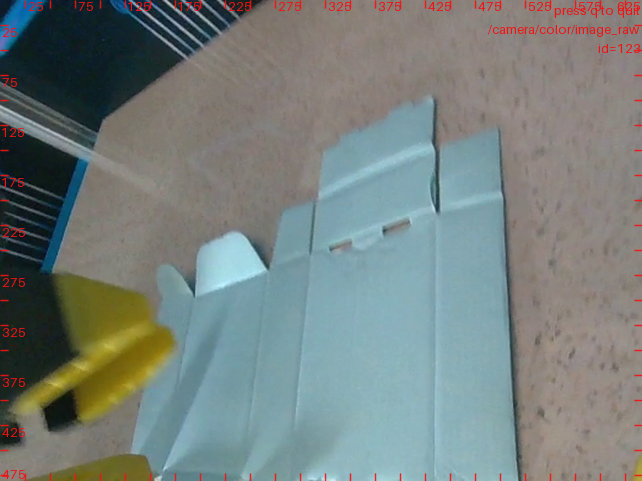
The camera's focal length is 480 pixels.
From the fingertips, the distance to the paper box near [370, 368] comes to 17 cm.
